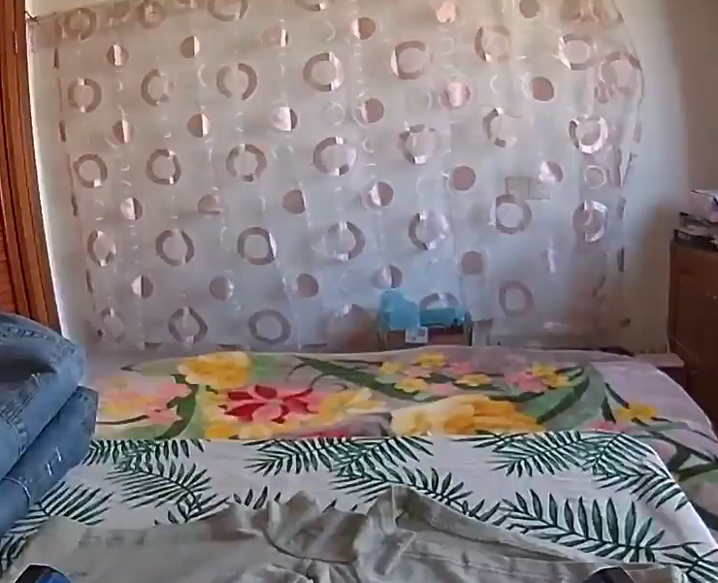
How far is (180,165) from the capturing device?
214.5cm

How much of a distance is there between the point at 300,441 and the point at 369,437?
0.049 metres

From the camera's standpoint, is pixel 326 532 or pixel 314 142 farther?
pixel 314 142

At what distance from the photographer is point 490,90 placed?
201.5 centimetres

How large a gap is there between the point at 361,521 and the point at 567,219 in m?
1.918

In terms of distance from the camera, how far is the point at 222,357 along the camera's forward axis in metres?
1.512

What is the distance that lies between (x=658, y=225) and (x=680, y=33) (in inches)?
30.08

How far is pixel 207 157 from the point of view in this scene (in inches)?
84.01

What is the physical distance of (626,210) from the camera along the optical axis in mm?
2028

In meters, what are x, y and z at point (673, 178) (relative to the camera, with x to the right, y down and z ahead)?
(1.152, -0.462, 1.995)

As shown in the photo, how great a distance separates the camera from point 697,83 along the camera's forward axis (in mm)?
1930

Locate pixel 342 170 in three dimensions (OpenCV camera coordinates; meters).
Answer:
(-0.056, -0.431, 2.113)

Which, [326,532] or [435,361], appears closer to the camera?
[326,532]

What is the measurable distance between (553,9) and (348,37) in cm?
73.9

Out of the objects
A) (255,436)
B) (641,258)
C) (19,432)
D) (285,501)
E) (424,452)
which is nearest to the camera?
(19,432)

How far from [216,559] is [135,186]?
2.119 m

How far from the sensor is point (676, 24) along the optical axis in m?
1.902

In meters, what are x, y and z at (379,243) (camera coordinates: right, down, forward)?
(0.074, -0.170, 2.147)

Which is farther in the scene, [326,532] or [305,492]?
[305,492]

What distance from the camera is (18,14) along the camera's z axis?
1.895 metres

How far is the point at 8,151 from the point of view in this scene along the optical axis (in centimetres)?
129.8

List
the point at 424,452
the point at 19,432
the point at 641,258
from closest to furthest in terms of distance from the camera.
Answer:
the point at 19,432, the point at 424,452, the point at 641,258

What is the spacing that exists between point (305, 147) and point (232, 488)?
6.143 feet
